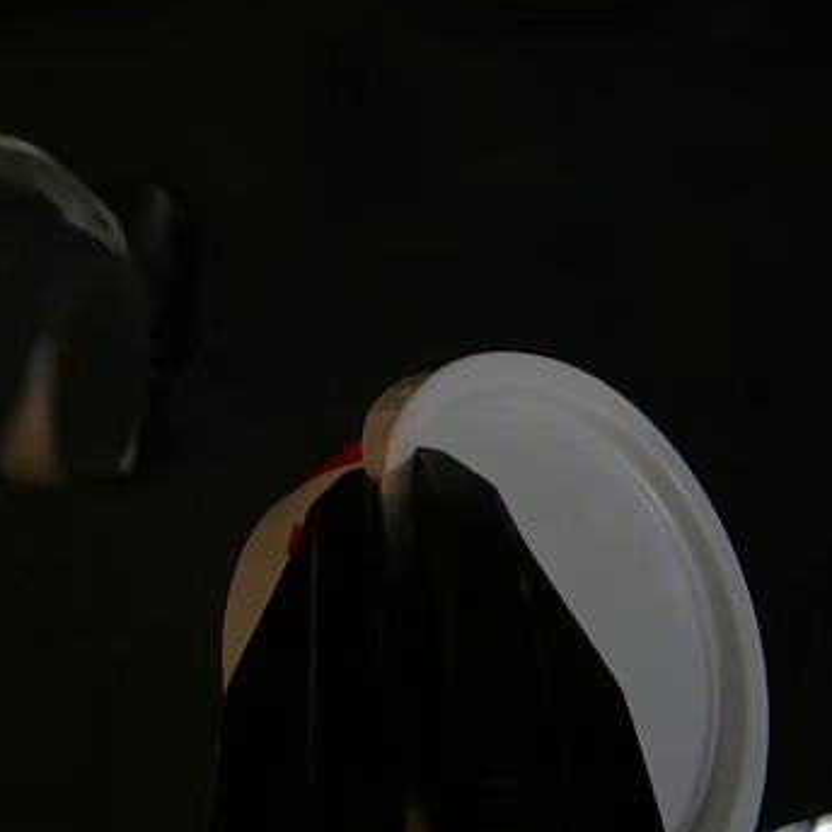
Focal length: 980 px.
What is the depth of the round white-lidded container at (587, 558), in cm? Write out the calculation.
Real size ≈ 6.9 cm
Opposite edges: (442, 370), (763, 786)
Apparent size = sqrt((763 - 442)^2 + (786 - 370)^2) = 525 px
Depth = focal length * real size / apparent size = 980 * 6.9 / 525 = 12.9 cm
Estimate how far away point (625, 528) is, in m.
0.13
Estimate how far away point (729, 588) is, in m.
0.13
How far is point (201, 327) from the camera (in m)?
0.62
